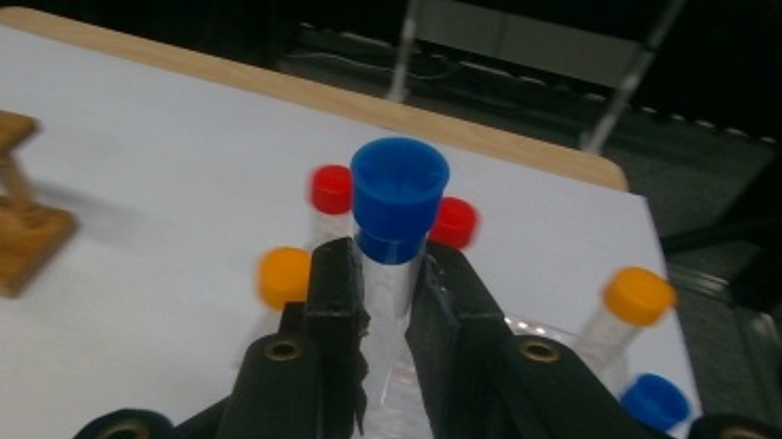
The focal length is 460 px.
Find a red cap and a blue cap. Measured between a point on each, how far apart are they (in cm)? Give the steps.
Red cap: at (331, 181), depth: about 17.9 cm
Blue cap: at (399, 168), depth: about 7.0 cm
Difference in the image plane: about 2.0 cm
Depth difference = 17.9 - 7.0 = 10.9 cm
Straight-line distance = sqrt(difference in the image plane^2 + depth difference^2) = sqrt(2.0^2 + 10.9^2) = 11.1 cm
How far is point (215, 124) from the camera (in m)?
0.431
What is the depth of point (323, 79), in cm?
184.4
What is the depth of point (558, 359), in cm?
7.0
